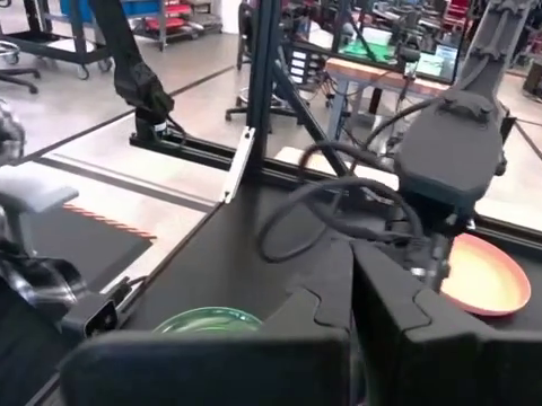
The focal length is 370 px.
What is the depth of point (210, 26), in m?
5.340
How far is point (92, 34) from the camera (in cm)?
365.0
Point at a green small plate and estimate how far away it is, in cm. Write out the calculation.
Position in the image: (206, 319)
Opposite edges: (168, 319), (259, 319)
Size in pixels = 259 - 168 = 91 px
Real size: about 10.5 cm
Depth = focal length * real size / size in pixels = 370 * 10.5 / 91 = 42.7 cm
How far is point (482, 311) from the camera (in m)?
0.516
